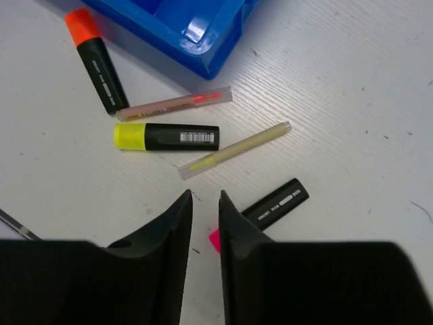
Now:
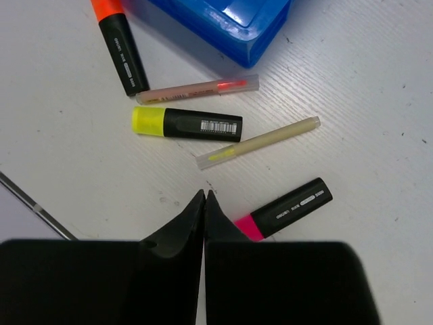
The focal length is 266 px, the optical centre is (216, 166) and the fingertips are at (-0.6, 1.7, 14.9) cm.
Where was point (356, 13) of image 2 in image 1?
[314, 26]
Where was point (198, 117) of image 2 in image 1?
[177, 129]
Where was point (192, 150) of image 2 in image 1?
[174, 161]
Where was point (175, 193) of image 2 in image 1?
[160, 204]
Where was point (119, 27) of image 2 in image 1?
[96, 50]
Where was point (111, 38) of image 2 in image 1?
[89, 60]
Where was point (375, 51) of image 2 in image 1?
[334, 58]
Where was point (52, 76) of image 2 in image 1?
[33, 100]
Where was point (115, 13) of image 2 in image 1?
[92, 38]
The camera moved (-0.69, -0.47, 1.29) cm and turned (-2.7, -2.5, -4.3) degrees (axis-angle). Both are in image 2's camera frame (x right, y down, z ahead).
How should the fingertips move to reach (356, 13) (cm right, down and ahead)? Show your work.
In image 1: (314, 26)
Lens distortion: small
Without the rotation = (314, 26) rotated by (2.7, 2.5, 4.3) degrees = (341, 15)
Parallax in x = 341 − 356 = -15 px
Pixels from centre = 341 − 216 = 125 px
Depth = (focal length × move right − pixels from centre × move ahead) ÷ parallax = (266 × (-0.69) − 125 × 1.29) ÷ (-15) = (-183.54 − 161.25) ÷ (-15) = -344.79 ÷ (-15) = 23.0 cm
Right of the camera ≈ 12.3 cm
Down from the camera ≈ -13.5 cm
From the fingertips = (right, down, depth) − fingertips = (12.3, -13.5, 23.0) − (-0.6, 1.7, 14.9) = (12.9, -15.2, 8.1) cm
Would the fingertips close on that exact spot? no
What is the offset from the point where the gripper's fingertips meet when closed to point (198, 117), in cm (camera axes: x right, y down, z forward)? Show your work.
In image 1: (177, 129)
Lens distortion: small
Without the rotation = (177, 129) rotated by (2.7, 2.5, 4.3) degrees = (192, 114)
Parallax in x = 192 − 198 = -6 px, too small to triangulate
Estimated depth ≈ 24.5 cm
Right of the camera = (x − centre x) × depth ÷ focal length = (198 − 216) × 24.5 ÷ 266 = -1.7 cm
Down from the camera = (y − centre y) × depth ÷ focal length = (117 − 166) × 24.5 ÷ 266 = -4.5 cm
From the fingertips = (right, down, depth) − fingertips = (-1.7, -4.5, 24.5) − (-0.6, 1.7, 14.9) = (-1.1, -6.2, 9.6) cm
Would the fingertips close on that exact spot? no
